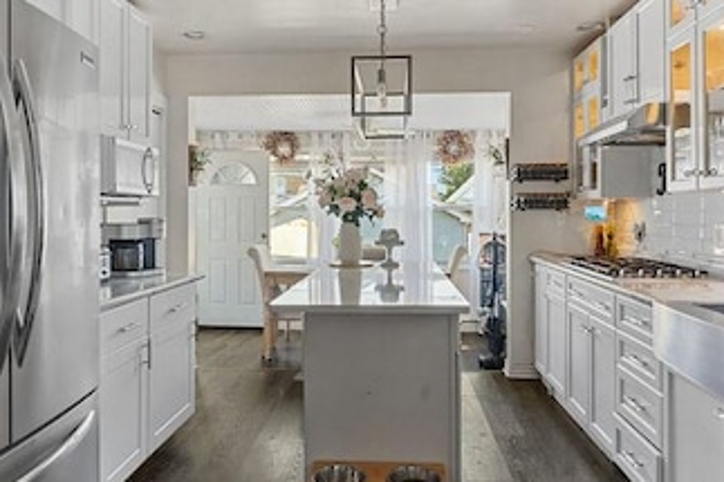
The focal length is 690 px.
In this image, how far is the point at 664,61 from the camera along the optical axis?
3426 mm

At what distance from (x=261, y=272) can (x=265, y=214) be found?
152 centimetres

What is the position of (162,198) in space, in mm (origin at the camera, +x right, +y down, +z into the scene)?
(-1494, -327, 5194)

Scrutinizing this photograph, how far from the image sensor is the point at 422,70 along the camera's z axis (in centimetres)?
528

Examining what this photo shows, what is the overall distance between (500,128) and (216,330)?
3.79m

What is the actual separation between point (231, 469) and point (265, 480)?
0.24 m

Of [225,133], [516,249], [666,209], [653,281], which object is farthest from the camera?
[225,133]

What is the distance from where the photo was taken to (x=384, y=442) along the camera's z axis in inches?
116

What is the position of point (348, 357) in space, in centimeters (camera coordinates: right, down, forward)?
(-6, 48, 291)

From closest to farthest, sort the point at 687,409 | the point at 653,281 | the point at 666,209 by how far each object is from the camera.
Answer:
the point at 687,409, the point at 653,281, the point at 666,209

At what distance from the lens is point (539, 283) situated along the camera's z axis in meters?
5.05

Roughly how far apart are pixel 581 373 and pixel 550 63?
2.49 meters

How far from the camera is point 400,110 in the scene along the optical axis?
385 cm

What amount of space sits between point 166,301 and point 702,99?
9.08 ft

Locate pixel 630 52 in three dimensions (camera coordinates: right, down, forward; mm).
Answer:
(1543, -1084, 3912)

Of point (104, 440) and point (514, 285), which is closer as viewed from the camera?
point (104, 440)

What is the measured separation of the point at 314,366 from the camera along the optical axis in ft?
9.56

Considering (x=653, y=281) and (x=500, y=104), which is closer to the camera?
(x=653, y=281)

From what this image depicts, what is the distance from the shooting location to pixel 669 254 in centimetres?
418

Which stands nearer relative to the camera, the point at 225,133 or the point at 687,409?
the point at 687,409

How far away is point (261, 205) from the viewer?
25.0 feet

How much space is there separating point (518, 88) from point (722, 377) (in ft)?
11.7

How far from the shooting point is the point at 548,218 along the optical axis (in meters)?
5.25
